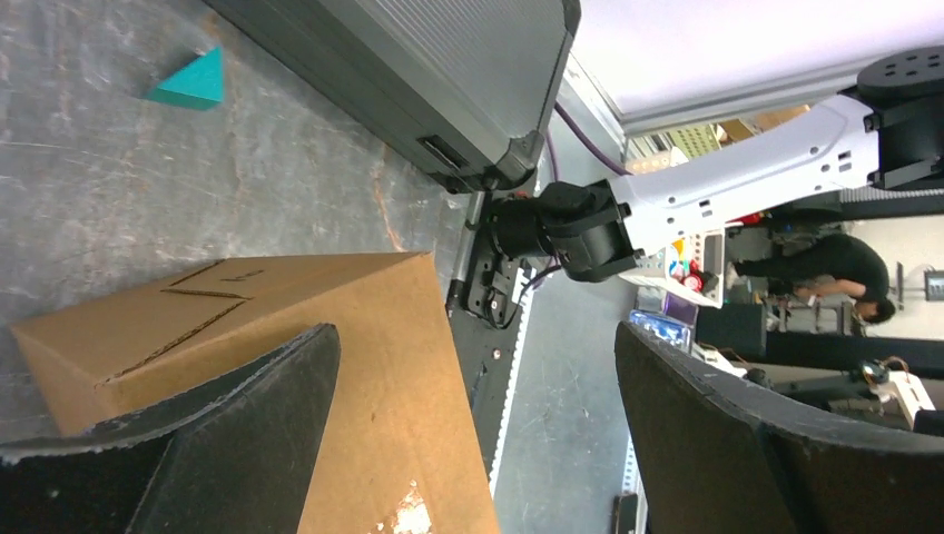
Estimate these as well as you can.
Tapping the box located at 129,347 on its right edge sends it which way, toward the centre or away from the centre of the image?
=> away from the centre
Pulling the teal block located at 192,89 to centre it in the picture: is the trailing edge its right or left side?
=> left
